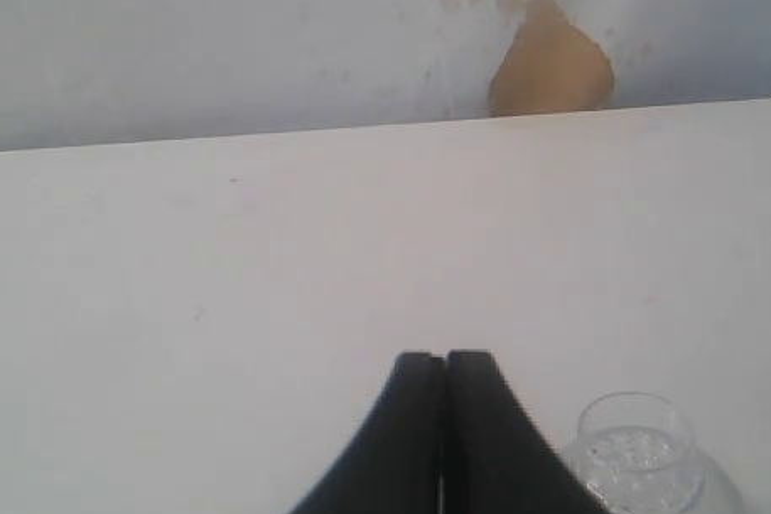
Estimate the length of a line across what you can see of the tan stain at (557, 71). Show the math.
Actual size ≈ 10.1 cm
Opposite edges: (508, 49), (609, 94)
Size in the image = √((609 − 508)² + (94 − 49)²) = 111 px
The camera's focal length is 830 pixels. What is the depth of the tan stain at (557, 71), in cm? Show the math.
Depth = focal length × actual size / size in the image = 830 × 10.1 / 111 = 75.5 cm
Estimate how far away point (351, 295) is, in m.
0.502
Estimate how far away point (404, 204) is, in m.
0.602
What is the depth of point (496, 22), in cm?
71.2
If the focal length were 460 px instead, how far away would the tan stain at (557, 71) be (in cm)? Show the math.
Depth = focal length × actual size / size in the image = 460 × 10.1 / 111 = 41.9 cm
